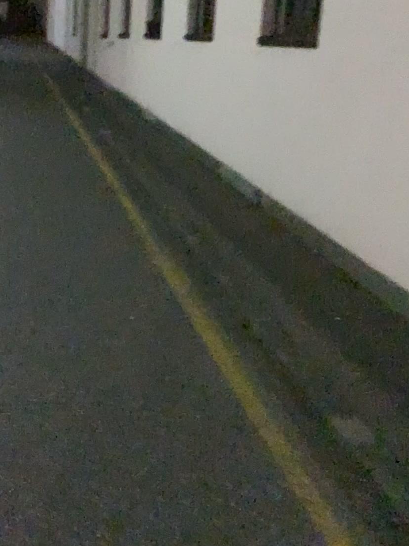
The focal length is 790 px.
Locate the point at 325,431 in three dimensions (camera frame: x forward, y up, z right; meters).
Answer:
(2.87, -0.55, 0.42)

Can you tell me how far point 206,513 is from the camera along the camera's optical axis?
2.35 metres

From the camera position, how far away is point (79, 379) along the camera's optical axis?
3.04 metres

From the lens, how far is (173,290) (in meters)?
4.10

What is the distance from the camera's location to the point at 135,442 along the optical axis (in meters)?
2.66

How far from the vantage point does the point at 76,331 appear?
3468 millimetres

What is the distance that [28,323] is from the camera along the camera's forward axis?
11.4 ft

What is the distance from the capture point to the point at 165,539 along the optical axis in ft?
7.26

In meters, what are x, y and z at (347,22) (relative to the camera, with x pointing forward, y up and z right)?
(4.48, 1.43, 0.82)

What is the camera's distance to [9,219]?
4.88 meters

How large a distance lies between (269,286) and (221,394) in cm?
125

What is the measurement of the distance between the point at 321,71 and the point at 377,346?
203 centimetres

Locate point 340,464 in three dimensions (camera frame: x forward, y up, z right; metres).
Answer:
(2.68, -0.62, 0.44)

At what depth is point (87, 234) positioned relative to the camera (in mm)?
4810
